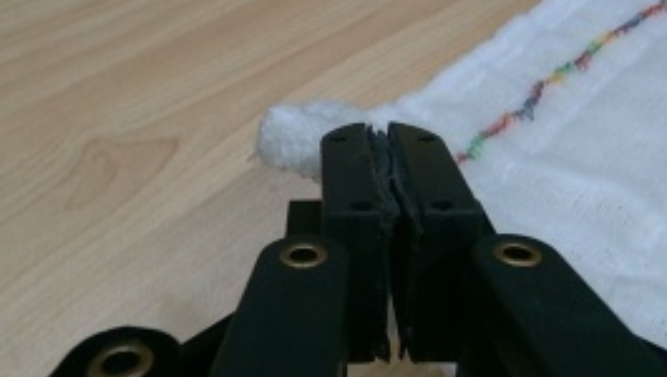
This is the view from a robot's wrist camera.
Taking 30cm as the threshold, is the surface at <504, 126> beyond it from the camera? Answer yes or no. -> No
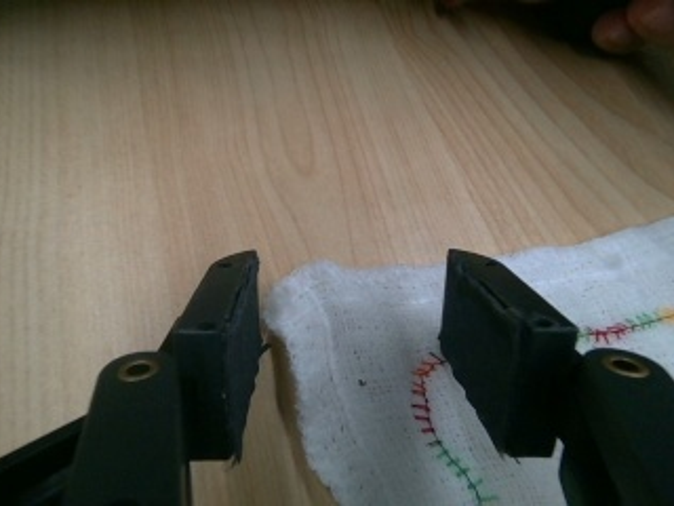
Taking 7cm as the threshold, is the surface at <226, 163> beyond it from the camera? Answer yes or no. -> Yes
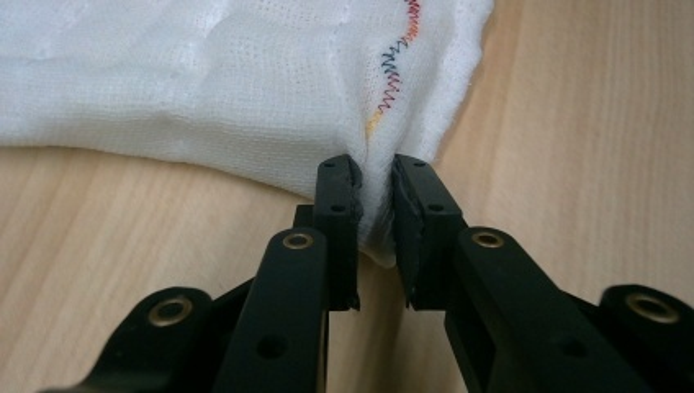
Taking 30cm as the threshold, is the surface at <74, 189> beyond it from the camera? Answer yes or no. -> No
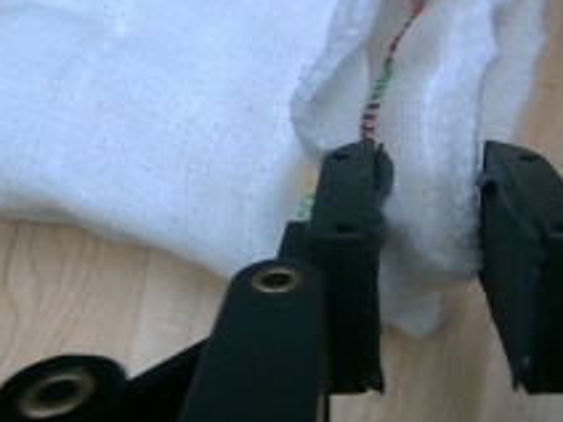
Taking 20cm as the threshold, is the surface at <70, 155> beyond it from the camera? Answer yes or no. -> No
